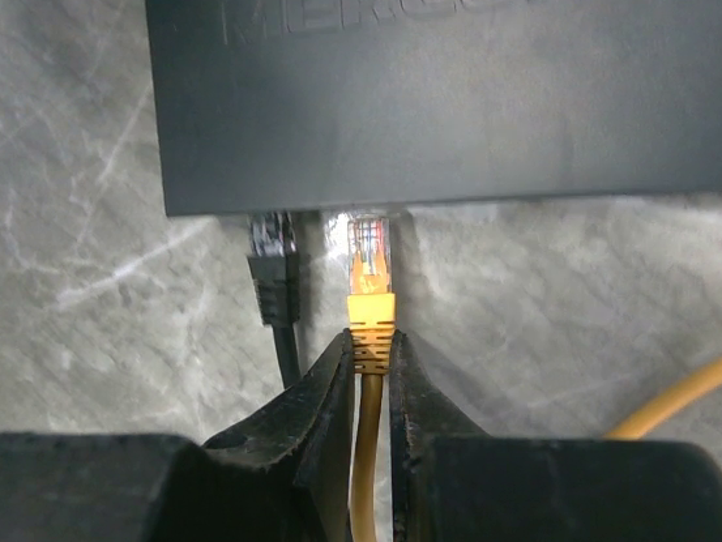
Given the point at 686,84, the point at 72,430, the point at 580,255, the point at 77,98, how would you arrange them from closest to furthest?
the point at 686,84 < the point at 580,255 < the point at 77,98 < the point at 72,430

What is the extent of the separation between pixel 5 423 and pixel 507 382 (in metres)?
0.208

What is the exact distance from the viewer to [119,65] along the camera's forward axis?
0.180 metres

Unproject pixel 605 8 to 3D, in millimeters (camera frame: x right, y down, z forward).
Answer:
(53, -57, 108)

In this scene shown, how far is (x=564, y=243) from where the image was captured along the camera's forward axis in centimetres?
14.0

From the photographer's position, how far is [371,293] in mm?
145

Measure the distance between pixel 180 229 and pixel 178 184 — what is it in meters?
0.035

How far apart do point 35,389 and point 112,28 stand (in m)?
0.143

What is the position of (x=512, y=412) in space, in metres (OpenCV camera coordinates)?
(0.046, 0.042, 0.151)

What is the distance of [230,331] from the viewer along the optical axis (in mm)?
179

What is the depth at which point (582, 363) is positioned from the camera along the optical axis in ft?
0.468

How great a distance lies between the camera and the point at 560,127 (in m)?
0.114

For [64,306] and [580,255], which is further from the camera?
[64,306]

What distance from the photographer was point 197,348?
0.185m

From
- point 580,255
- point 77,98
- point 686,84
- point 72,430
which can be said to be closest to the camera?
point 686,84

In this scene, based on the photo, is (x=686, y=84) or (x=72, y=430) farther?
(x=72, y=430)

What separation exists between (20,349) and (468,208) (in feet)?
0.614

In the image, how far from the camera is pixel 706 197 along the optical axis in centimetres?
12.8

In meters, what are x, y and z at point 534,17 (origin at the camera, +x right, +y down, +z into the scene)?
(0.039, -0.057, 0.113)

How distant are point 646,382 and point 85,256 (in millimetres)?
194

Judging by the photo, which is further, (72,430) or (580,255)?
(72,430)

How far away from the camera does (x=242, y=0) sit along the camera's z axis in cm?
13.5

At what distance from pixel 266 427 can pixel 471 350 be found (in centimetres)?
8.6
